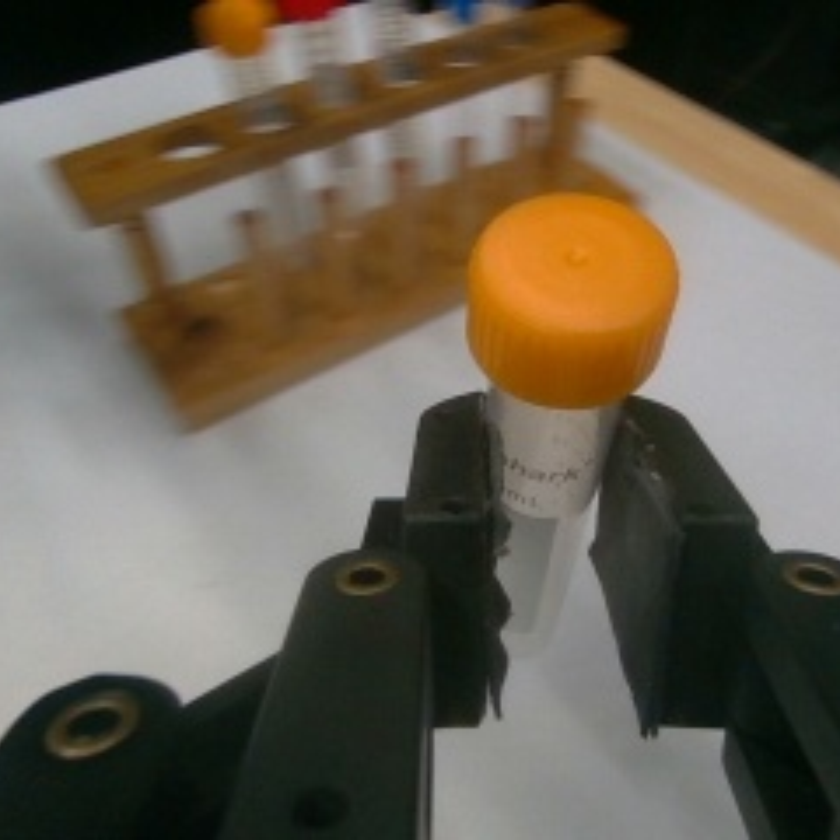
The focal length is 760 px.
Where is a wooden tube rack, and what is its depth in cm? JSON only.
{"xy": [239, 330], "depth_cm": 30.5}
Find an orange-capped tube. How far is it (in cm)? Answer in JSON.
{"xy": [572, 271], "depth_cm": 5.9}
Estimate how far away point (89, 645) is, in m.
0.234
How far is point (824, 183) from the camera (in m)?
0.448
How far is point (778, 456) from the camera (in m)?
0.289
